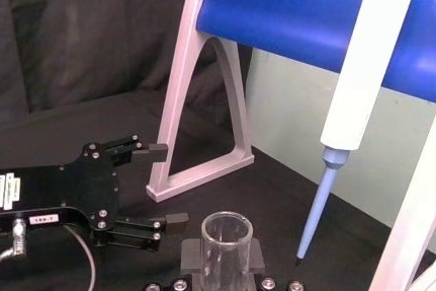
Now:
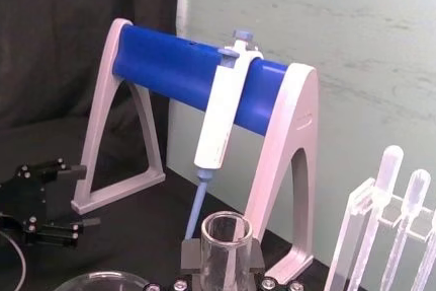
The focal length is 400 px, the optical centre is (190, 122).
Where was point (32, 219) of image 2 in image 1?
[103, 213]
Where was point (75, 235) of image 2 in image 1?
[156, 236]
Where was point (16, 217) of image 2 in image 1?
[83, 210]
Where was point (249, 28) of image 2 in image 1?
out of view
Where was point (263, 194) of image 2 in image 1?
[435, 190]
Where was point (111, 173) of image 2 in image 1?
[190, 154]
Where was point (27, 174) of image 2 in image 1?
[96, 155]
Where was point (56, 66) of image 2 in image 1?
[126, 33]
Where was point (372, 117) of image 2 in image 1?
out of view
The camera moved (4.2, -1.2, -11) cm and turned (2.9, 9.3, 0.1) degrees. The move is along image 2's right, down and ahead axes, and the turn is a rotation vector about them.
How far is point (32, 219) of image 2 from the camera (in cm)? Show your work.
Same point in image 1: (103, 213)
Lens distortion: small
Without the rotation = (103, 213) rotated by (-2.9, -9.3, -0.1) degrees = (30, 240)
Shift in y = 240 - 219 = 21 px
Pixels from centre = 240 - 122 = 118 px
Depth = (focal length × move down - pixels from centre × move ahead) / shift = (400 × (-1.2) - 118 × (-11)) / 21 = (-480 - (-1298)) / 21 = 818 / 21 = 39.0 cm
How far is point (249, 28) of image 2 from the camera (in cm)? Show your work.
Same point in image 1: out of view, so can't triangulate
Depth by eye ≈ 88.8 cm
